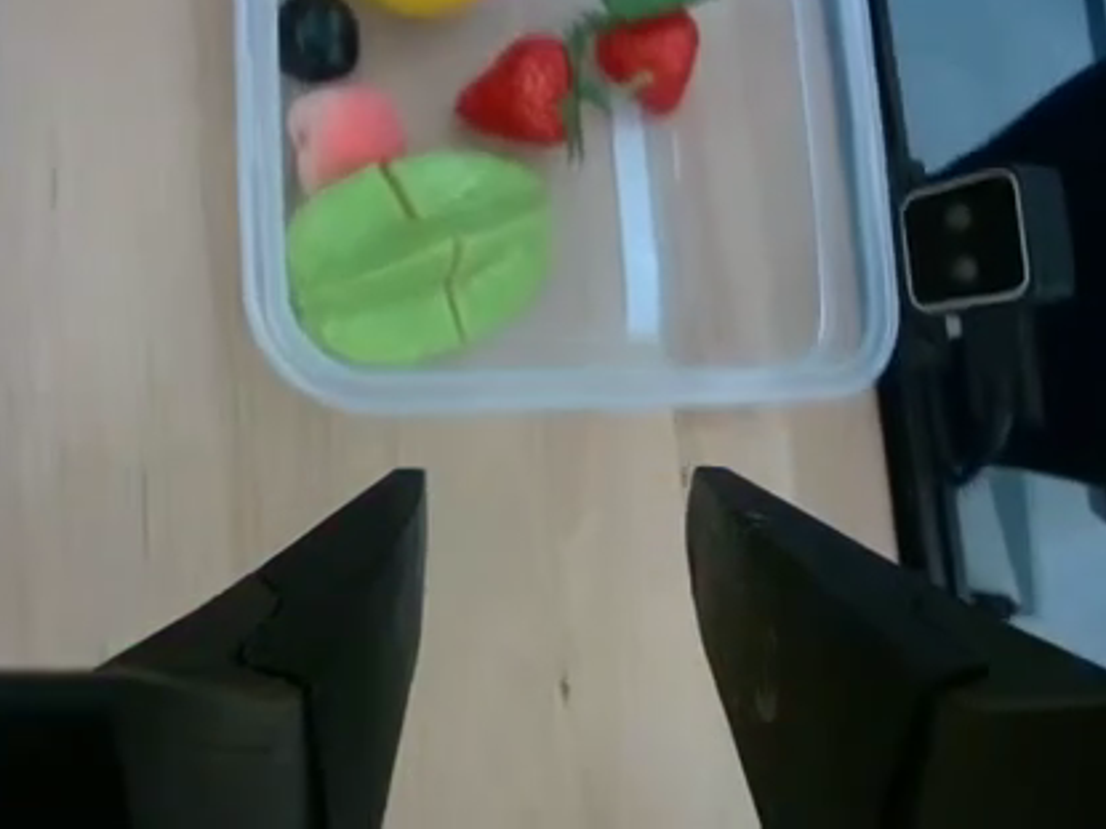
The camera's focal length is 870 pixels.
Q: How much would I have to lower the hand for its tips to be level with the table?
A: I'd estimate 135 mm.
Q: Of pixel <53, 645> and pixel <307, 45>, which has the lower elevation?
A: Pixel <53, 645> is lower.
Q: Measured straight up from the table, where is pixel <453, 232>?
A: It's 38 mm up.
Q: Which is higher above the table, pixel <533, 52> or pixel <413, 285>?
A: It's pixel <413, 285>.
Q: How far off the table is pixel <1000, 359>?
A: It's 21 mm up.
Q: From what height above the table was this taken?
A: The camera is at 234 mm.
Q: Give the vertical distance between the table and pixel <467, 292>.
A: Its height is 39 mm.
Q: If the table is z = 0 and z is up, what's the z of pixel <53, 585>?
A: It's 0 mm up.
